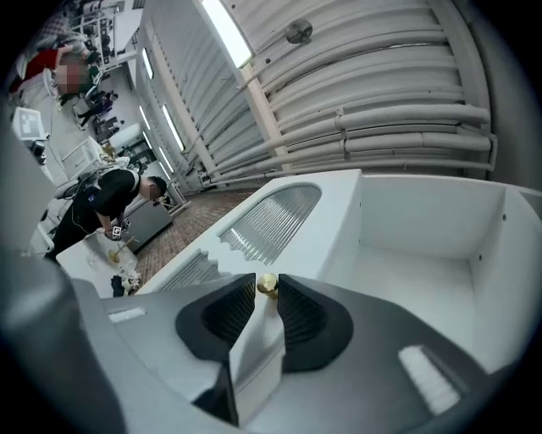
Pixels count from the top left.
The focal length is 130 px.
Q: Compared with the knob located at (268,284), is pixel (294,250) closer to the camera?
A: no
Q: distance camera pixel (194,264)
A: 24.0 centimetres
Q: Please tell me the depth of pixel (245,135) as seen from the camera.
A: 167.5 centimetres
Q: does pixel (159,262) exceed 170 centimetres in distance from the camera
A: no
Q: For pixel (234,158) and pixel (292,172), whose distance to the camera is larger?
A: pixel (234,158)
